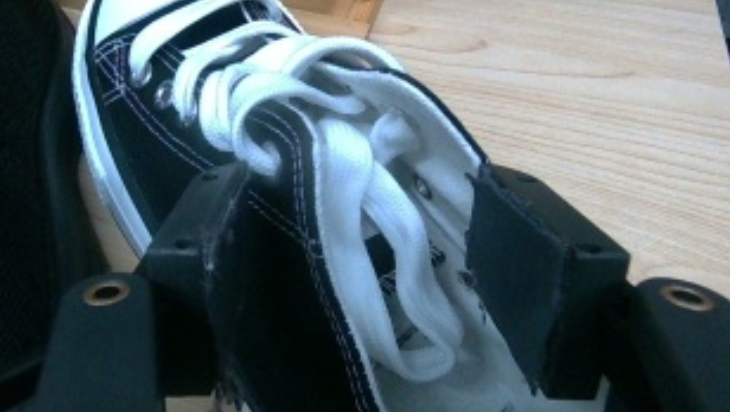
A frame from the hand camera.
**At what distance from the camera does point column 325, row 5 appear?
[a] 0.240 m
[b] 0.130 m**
[a] 0.240 m

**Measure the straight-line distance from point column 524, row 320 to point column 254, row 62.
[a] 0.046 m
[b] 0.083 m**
[b] 0.083 m

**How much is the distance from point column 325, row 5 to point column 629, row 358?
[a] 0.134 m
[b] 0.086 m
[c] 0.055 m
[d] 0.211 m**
[d] 0.211 m

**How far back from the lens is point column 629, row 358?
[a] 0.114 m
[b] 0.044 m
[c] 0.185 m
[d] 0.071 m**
[d] 0.071 m

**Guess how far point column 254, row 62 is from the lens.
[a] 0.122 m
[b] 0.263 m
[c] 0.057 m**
[a] 0.122 m

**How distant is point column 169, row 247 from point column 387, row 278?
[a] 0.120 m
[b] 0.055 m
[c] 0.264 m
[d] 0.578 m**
[b] 0.055 m

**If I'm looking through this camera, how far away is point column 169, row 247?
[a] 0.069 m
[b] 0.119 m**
[a] 0.069 m

